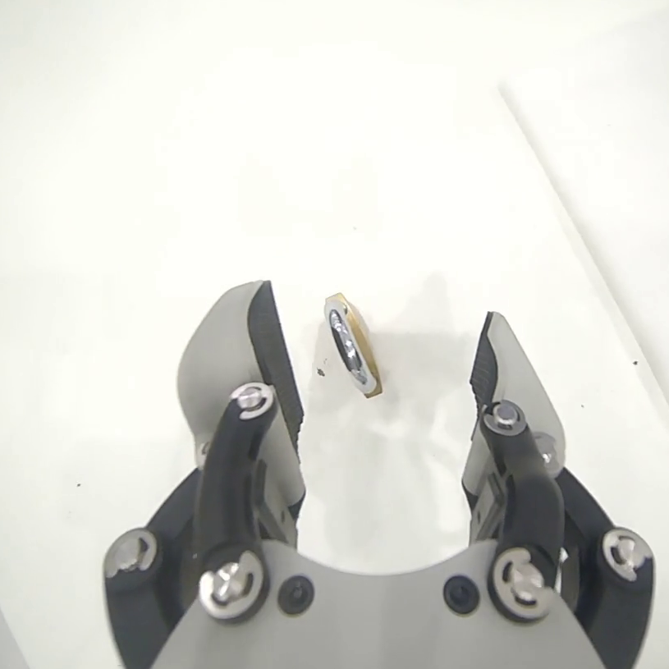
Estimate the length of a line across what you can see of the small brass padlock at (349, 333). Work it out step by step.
True size ≈ 4.9 cm
Edge pixels: (336, 293), (370, 397)
Size in the image = √((370 - 336)² + (397 - 293)²) = 109 px
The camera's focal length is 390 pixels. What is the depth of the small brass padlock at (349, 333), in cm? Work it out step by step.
Depth = focal length × true size / size in the image = 390 × 4.9 / 109 = 17.5 cm
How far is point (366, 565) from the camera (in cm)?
19.2
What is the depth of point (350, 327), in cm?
16.9
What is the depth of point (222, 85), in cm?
20.4
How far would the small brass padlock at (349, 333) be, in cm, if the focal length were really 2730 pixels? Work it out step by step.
Depth = focal length × true size / size in the image = 2730 × 4.9 / 109 = 122.7 cm
